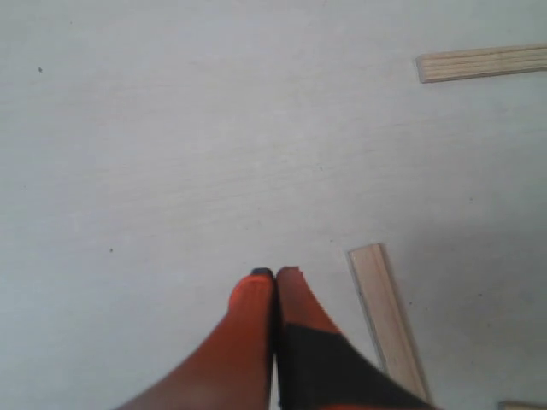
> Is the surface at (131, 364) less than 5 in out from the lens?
No.
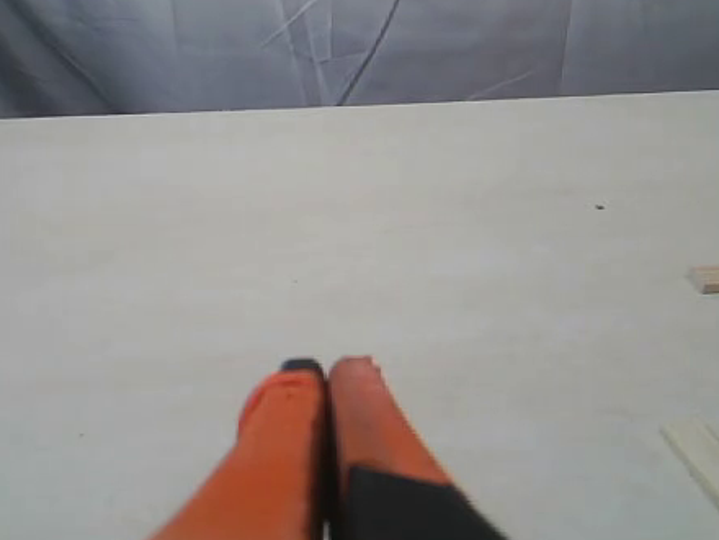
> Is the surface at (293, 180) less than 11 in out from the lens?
No.
